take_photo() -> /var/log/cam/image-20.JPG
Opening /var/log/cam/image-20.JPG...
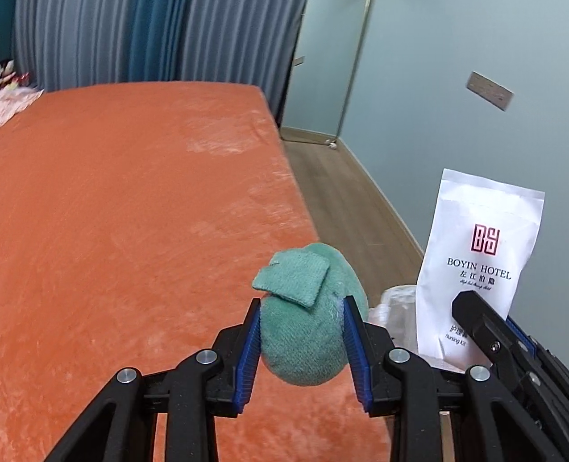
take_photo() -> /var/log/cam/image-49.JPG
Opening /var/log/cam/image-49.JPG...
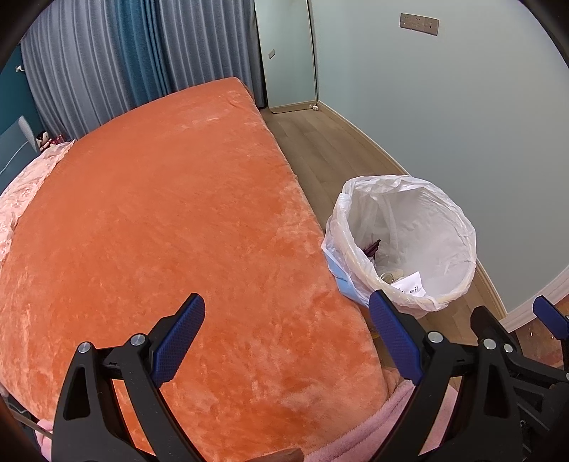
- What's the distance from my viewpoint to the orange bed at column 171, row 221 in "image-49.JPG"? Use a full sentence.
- The estimated depth of the orange bed at column 171, row 221 in "image-49.JPG" from the camera is 37.3 centimetres.
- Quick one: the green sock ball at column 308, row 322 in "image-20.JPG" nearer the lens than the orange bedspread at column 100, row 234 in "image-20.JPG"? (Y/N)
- Y
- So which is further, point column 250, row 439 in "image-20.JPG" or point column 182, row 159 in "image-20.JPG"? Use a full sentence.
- Between point column 250, row 439 in "image-20.JPG" and point column 182, row 159 in "image-20.JPG", the more distant from the lens is point column 182, row 159 in "image-20.JPG".
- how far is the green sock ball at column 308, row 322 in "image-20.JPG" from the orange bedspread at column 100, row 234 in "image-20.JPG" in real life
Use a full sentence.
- Going straight from the orange bedspread at column 100, row 234 in "image-20.JPG" to the green sock ball at column 308, row 322 in "image-20.JPG" covers 51.8 centimetres.
